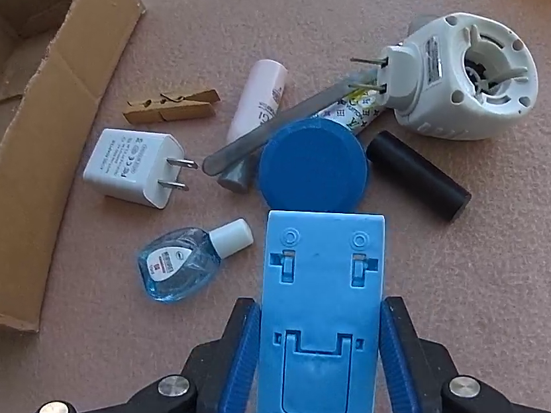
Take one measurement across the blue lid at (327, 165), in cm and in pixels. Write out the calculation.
True size ≈ 4.9 cm
Endpoints: (260, 161), (367, 168)
Size in the image = √((367 − 260)² + (168 − 161)²) = 107 px
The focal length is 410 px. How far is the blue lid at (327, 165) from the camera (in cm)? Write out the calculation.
Depth = focal length × true size / size in the image = 410 × 4.9 / 107 = 18.8 cm
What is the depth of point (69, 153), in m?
0.21
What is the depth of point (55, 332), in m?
0.18
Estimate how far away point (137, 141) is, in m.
0.20
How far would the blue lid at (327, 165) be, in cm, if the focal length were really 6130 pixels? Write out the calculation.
Depth = focal length × true size / size in the image = 6130 × 4.9 / 107 = 280.7 cm
